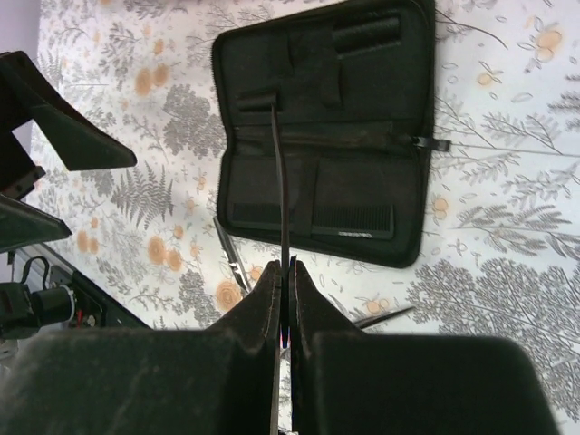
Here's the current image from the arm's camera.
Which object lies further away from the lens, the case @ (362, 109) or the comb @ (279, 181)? the comb
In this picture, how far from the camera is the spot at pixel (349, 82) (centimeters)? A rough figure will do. 30 cm
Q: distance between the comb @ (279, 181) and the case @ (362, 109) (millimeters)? 105 mm
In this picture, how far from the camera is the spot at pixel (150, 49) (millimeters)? 487 mm
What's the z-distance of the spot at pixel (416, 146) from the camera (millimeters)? 281 mm
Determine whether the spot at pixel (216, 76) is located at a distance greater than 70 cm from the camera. no
